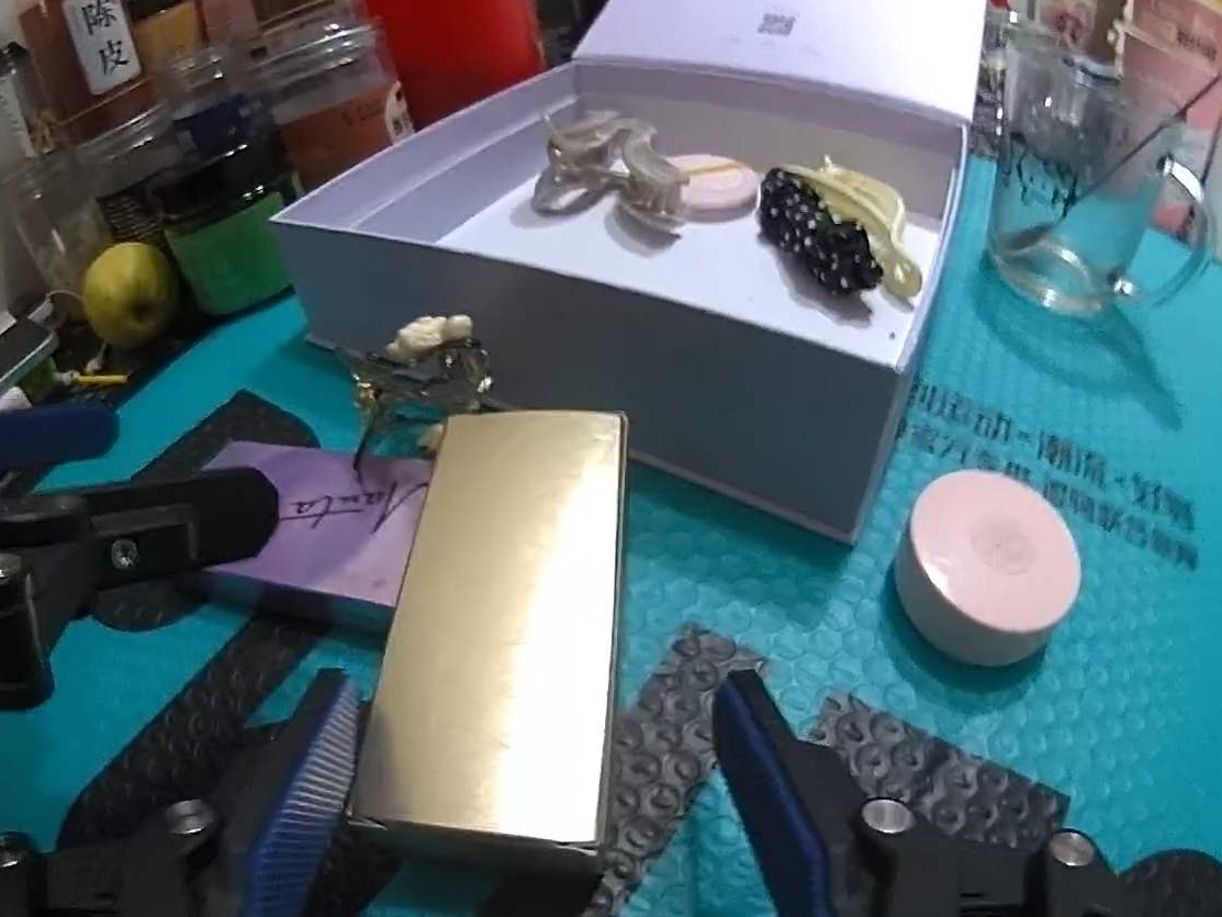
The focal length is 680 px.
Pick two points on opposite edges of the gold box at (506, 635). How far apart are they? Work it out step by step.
Actual span ≈ 4.3 cm
Edge pixels: (391, 627), (615, 643)
Span in the image = sqrt((615 - 391)^2 + (643 - 627)^2) = 225 px
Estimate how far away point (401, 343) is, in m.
0.18
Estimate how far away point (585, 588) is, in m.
0.13
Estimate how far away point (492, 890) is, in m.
0.12
